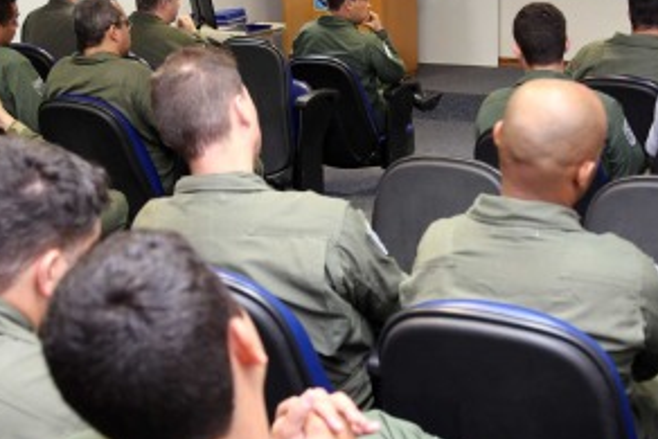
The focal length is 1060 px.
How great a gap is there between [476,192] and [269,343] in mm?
1249

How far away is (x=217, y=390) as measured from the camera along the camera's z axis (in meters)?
1.07

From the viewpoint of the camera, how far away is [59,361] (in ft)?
3.52

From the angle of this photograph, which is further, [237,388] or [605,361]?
[605,361]

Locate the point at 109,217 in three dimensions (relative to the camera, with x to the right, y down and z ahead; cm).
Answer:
(-78, -1, 380)

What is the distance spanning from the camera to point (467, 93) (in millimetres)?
8538

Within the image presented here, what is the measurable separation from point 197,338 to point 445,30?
8851 mm

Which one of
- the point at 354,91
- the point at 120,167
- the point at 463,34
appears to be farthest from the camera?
the point at 463,34

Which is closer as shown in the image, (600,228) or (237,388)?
(237,388)

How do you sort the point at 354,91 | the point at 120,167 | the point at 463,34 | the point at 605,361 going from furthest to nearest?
the point at 463,34 → the point at 354,91 → the point at 120,167 → the point at 605,361

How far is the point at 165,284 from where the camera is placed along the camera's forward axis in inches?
42.5

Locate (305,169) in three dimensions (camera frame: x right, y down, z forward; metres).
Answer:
(-0.11, -0.24, 5.17)

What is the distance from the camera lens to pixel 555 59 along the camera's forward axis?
3.89 meters

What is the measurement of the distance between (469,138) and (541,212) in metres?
5.20

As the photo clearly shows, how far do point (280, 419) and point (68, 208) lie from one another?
554mm

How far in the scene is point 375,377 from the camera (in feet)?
7.28

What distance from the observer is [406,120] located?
573cm

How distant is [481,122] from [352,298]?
169 centimetres

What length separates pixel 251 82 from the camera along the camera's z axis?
5094 millimetres

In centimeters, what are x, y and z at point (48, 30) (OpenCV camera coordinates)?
(-159, -108, 609)

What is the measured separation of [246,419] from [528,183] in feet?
3.58

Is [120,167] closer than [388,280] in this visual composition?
No

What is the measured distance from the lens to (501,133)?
6.87ft
